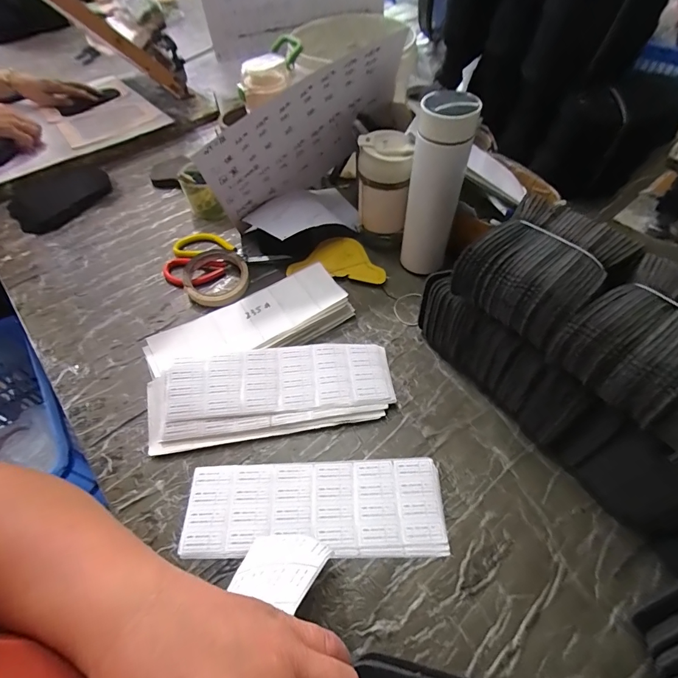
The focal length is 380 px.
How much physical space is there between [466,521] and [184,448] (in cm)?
30.6

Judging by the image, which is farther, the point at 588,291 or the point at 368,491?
the point at 368,491

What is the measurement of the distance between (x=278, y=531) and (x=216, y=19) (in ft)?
2.46

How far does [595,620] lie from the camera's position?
1.060 ft

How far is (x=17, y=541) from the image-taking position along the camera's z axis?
9.20 inches

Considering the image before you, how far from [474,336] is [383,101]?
1.292 feet

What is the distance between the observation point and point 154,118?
32.94 inches

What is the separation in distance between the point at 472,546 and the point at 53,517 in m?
0.34

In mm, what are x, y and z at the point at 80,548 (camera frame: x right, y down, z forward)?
(-158, 128, 231)

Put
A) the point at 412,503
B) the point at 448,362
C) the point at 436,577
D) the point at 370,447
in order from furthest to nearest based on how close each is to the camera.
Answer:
the point at 448,362 > the point at 370,447 > the point at 412,503 > the point at 436,577

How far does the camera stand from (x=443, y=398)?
1.497 ft

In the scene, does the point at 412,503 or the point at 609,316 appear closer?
the point at 609,316

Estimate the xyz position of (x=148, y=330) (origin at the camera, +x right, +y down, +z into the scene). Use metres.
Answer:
(-0.264, -0.012, 0.525)

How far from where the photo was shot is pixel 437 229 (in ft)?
1.70

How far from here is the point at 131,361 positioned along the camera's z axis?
0.49 metres

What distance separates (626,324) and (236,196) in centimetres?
49.9

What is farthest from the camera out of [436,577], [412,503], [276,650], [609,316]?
[412,503]

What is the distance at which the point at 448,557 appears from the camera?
13.99 inches

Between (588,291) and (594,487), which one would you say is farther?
(594,487)

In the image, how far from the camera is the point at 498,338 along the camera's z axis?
403 mm

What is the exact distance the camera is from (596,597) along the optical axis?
33.2 cm

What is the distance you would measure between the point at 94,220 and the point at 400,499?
67.6cm

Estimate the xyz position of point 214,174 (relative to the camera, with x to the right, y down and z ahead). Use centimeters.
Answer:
(-16.3, -21.4, 49.6)
